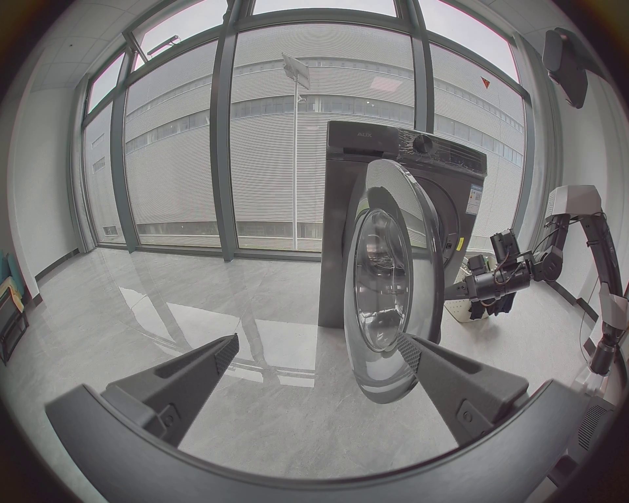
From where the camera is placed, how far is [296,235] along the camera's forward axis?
1388mm

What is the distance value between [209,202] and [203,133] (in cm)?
58.1

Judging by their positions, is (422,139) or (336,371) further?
(336,371)

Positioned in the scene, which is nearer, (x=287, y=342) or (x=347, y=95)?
(x=287, y=342)

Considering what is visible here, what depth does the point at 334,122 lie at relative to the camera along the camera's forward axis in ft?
1.401

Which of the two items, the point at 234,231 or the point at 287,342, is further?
the point at 234,231

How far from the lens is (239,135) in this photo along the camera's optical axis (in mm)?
1072

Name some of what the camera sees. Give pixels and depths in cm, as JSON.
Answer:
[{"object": "machine", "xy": [406, 163], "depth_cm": 44.0}]

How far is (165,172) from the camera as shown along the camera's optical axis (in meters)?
1.175

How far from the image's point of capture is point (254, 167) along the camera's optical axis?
1.174 meters

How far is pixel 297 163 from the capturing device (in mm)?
1151

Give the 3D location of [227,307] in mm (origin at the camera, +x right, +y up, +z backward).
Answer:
(-485, -314, -867)

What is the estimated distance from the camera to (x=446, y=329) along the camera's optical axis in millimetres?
717

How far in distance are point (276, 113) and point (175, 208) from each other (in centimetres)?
124.2

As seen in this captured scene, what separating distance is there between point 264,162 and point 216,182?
38.9cm

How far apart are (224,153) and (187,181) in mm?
474

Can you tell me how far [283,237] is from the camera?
1.403 meters

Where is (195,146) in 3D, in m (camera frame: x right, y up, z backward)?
(-0.977, 0.865, -1.084)
